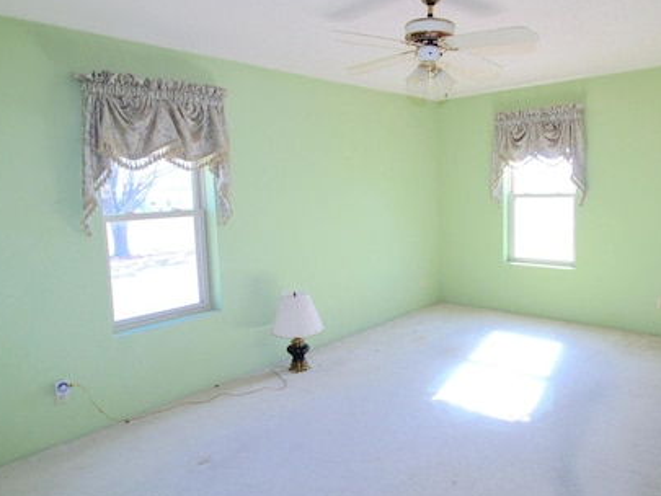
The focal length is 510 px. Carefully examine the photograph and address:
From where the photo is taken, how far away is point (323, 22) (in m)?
2.86

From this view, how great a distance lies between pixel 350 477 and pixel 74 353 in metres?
1.75

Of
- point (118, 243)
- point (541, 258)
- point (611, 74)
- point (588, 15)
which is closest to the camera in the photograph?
point (588, 15)

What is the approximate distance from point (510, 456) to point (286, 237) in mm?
2323

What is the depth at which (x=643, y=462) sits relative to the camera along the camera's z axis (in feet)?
8.09

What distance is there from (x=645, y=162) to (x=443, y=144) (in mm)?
2053

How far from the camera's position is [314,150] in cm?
432

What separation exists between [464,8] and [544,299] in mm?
3293

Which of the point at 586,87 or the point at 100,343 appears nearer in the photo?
the point at 100,343

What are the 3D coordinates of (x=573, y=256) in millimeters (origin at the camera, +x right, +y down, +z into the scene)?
(2364, 86, 4802)

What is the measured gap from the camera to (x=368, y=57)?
368cm

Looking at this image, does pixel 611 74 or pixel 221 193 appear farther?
pixel 611 74

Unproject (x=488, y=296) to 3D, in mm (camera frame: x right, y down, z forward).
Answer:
(1723, 519, 5437)

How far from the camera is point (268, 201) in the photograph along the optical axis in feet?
13.1

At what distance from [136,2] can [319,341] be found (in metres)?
2.90

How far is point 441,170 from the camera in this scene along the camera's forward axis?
5.64m

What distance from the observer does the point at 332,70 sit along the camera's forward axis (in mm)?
4059

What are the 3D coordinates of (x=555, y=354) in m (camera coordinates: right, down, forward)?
(1.81, 0.85, 3.99)

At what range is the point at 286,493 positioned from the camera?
7.94ft

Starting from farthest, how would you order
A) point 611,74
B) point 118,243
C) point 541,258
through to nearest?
1. point 541,258
2. point 611,74
3. point 118,243

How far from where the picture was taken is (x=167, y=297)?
3.61 metres

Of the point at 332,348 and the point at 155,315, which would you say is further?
the point at 332,348

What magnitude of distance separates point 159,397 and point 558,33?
3.48 meters
